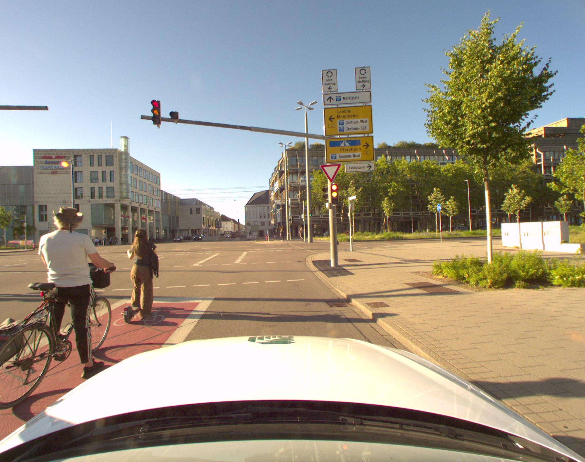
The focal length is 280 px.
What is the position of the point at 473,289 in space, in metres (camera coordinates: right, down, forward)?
(3.86, 1.25, 6.44)

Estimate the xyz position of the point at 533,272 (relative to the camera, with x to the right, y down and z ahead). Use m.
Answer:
(5.41, 0.93, 6.88)

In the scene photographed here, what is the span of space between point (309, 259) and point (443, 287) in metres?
7.97

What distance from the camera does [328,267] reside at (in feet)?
36.7

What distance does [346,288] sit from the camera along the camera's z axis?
23.8ft

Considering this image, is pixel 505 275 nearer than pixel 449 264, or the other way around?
pixel 505 275

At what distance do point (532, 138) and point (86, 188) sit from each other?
71333mm

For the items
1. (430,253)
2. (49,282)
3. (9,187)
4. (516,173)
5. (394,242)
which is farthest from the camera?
(516,173)

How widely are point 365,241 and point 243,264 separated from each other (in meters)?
18.8

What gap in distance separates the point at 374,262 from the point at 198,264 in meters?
7.78

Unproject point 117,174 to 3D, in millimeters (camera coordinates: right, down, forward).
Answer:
(-38635, -12207, 58480)

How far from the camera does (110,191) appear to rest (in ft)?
191

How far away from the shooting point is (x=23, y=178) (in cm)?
5518

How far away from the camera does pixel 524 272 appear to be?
685cm

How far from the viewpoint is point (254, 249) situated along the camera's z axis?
22188 millimetres

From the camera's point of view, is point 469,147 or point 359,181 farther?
point 359,181

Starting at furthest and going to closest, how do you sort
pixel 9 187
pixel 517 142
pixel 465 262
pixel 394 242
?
1. pixel 9 187
2. pixel 394 242
3. pixel 465 262
4. pixel 517 142

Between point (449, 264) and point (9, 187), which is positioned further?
point (9, 187)

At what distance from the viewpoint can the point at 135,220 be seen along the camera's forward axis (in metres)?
73.6

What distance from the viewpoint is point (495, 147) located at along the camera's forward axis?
7.71 m

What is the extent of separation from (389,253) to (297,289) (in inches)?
401

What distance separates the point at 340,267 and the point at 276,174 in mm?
65842

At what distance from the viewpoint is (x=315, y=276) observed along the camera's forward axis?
30.3ft
